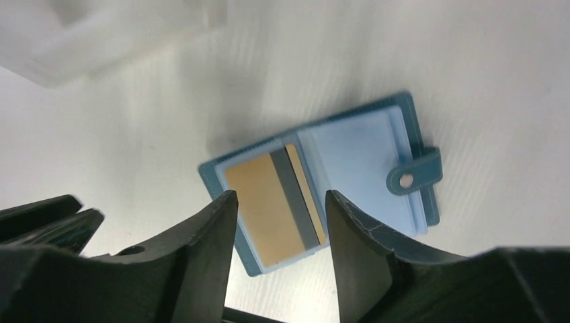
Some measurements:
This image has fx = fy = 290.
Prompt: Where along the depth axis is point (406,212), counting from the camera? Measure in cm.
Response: 20.3 centimeters

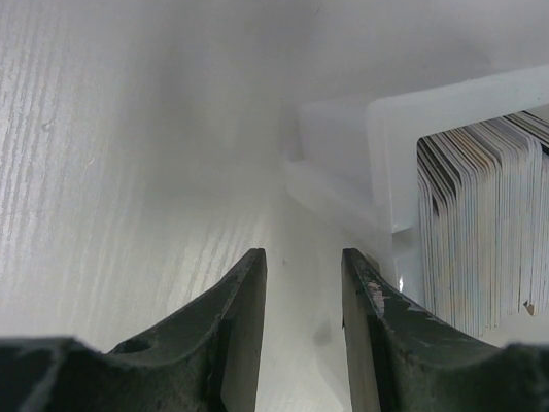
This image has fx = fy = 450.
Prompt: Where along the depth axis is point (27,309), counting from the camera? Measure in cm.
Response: 16.1 centimeters

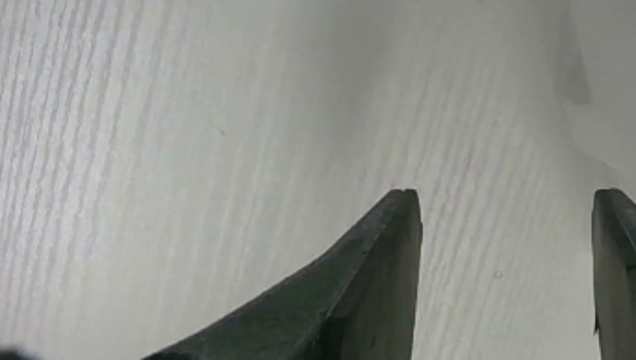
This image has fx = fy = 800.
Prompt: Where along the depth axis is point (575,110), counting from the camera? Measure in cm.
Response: 23.7 centimeters

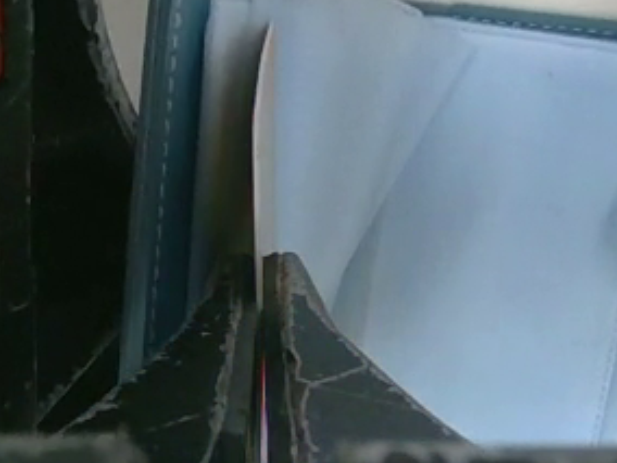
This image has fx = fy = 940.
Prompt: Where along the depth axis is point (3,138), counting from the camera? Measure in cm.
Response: 9.0 centimeters

